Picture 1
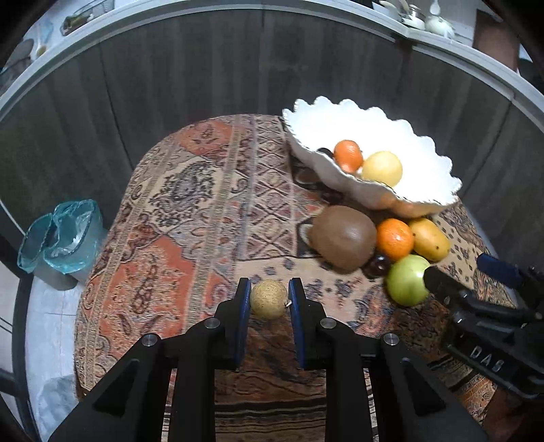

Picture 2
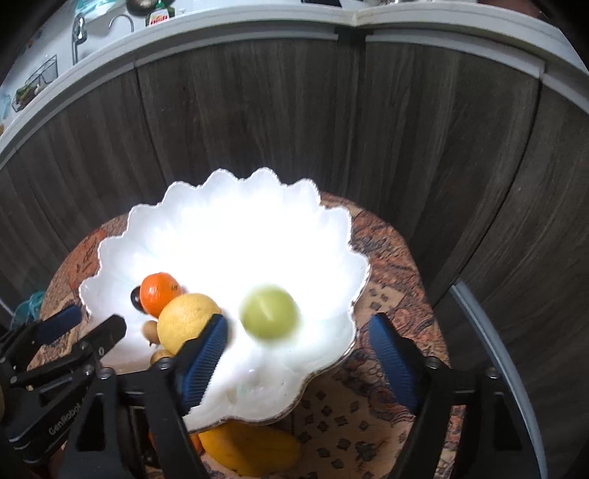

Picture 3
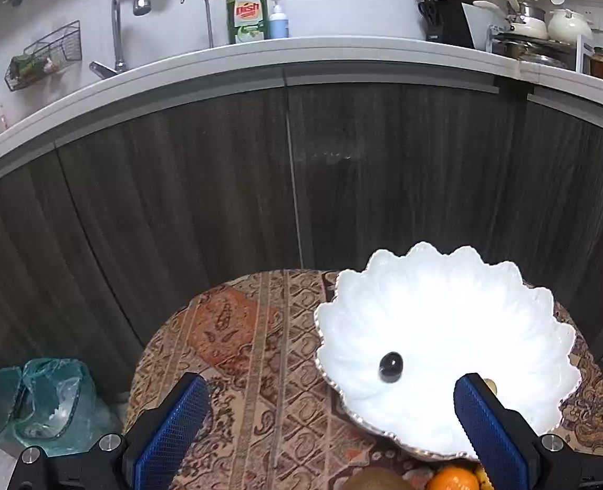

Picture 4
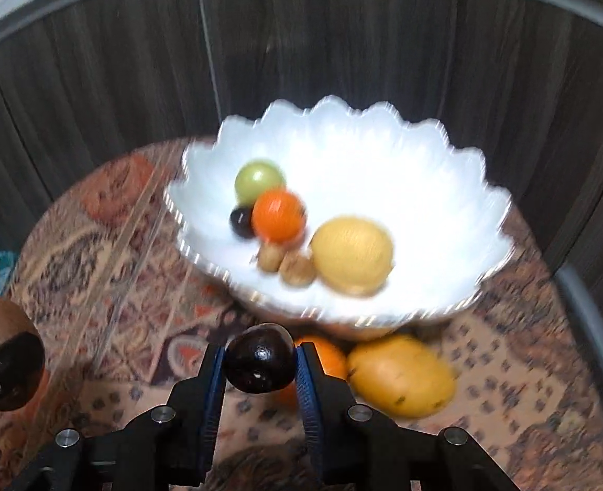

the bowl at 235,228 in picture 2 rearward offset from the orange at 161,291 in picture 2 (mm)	100
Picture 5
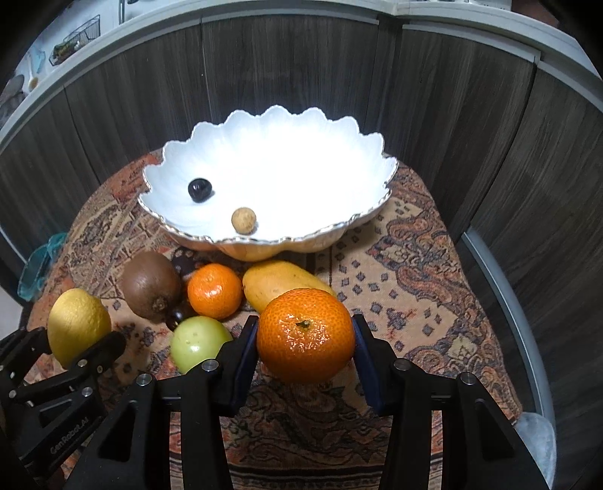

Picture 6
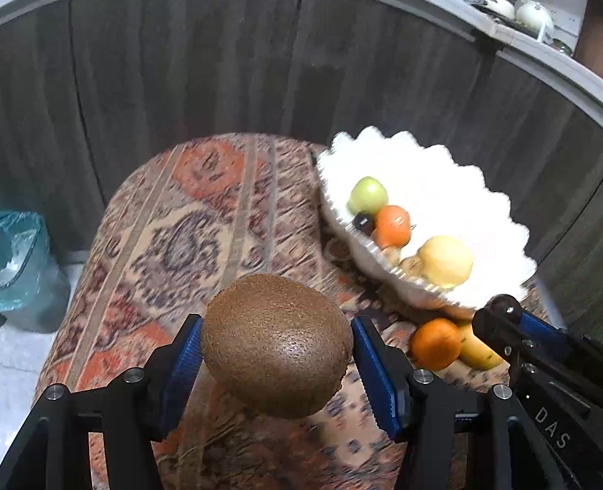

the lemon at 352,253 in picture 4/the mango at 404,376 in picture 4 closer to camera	mango
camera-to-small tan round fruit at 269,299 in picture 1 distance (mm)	104
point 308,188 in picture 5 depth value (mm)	281
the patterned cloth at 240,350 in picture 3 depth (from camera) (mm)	366
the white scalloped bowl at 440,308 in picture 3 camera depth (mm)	377
